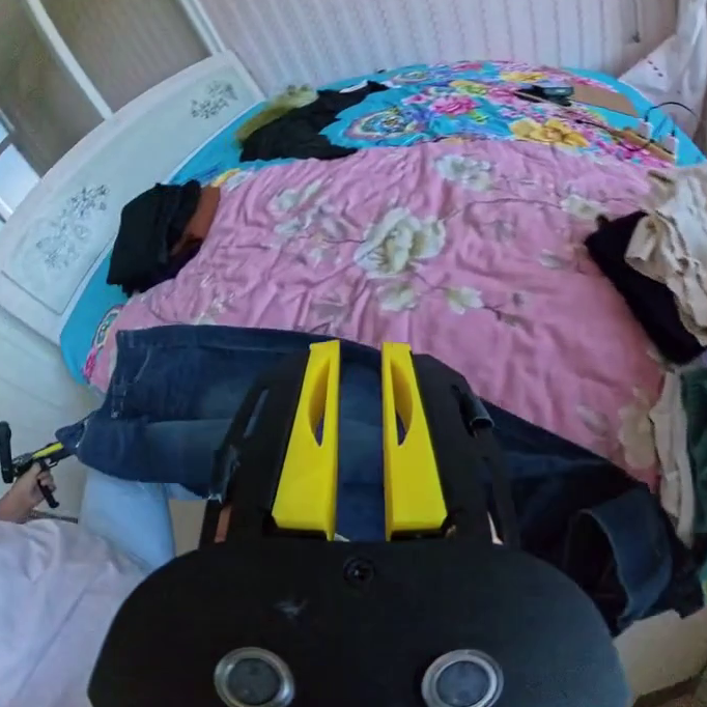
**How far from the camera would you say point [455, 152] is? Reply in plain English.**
Point [455, 152] appears at a camera distance of 64.0cm.

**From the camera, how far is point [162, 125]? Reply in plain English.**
Measured from the camera, point [162, 125] is 112.1cm away.

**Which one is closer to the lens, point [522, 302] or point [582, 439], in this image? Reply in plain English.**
Between point [522, 302] and point [582, 439], the one that comes first in depth is point [582, 439].

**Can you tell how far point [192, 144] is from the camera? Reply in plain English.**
Point [192, 144] has a depth from the camera of 132.9cm.

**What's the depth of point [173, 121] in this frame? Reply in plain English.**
Looking through the camera, point [173, 121] is about 116.9cm away.

